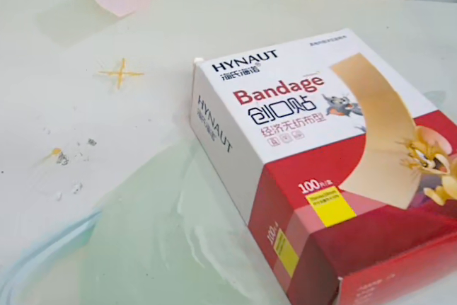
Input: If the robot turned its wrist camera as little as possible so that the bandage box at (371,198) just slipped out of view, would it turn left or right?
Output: Left
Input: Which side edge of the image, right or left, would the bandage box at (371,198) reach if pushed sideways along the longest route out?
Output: Left
